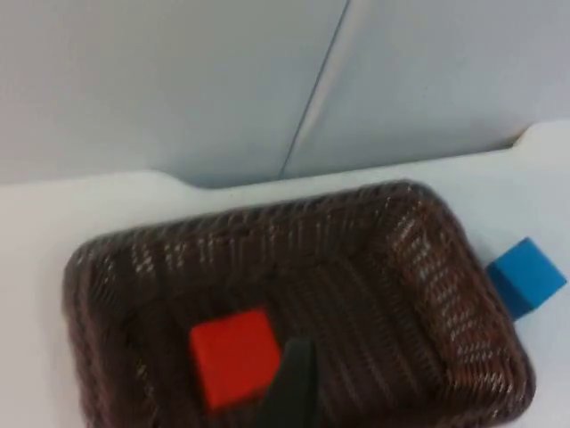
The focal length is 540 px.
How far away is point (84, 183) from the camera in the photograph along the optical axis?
0.451 m

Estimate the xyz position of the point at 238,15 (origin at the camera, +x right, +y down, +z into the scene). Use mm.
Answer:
(-31, -130, 344)

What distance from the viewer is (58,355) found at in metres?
0.384

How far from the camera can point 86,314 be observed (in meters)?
0.331

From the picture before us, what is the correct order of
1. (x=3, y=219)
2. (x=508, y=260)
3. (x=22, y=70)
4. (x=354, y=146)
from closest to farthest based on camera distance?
(x=22, y=70)
(x=3, y=219)
(x=508, y=260)
(x=354, y=146)

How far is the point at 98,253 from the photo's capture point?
1.154 ft

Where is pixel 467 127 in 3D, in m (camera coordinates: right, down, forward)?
(0.188, -0.102, 0.578)

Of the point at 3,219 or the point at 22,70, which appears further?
the point at 3,219

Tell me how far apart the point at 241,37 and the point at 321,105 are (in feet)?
0.381

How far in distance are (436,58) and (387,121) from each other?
0.275 ft

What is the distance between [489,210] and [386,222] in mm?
146

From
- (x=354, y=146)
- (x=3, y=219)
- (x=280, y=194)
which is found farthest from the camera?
(x=354, y=146)

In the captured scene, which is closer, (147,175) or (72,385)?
(72,385)

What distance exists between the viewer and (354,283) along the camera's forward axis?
1.458 feet

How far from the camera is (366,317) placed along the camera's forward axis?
432 millimetres

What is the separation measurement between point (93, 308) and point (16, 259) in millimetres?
111

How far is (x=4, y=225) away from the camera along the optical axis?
419mm

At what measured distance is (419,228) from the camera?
17.39 inches

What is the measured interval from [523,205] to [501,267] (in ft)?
0.435

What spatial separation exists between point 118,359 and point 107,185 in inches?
6.46

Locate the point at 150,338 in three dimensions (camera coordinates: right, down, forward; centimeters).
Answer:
(-9.7, 8.1, 38.8)

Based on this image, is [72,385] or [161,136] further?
[161,136]

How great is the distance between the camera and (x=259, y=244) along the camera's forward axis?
406mm
